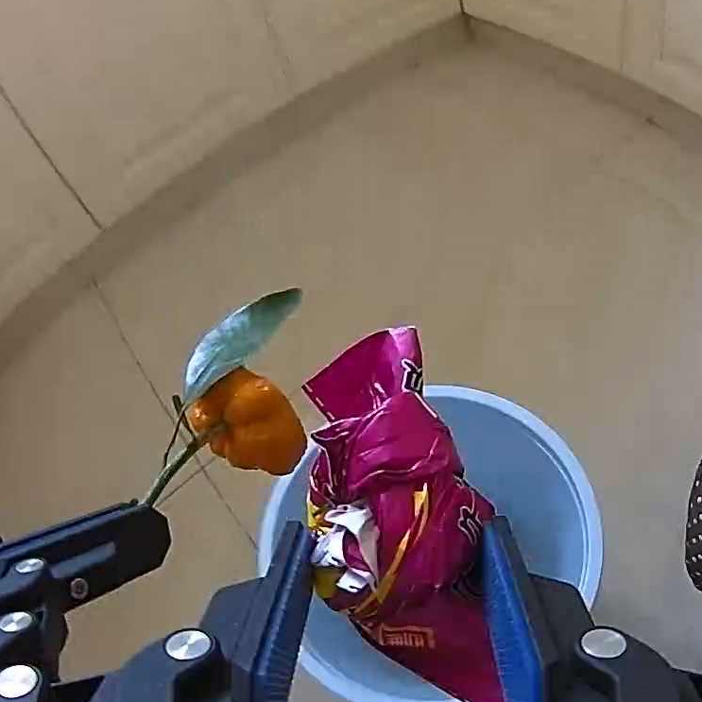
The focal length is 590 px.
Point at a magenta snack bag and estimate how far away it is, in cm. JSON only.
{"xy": [394, 516], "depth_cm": 10.8}
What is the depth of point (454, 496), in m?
0.112
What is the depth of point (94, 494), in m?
0.734
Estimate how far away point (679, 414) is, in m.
0.650
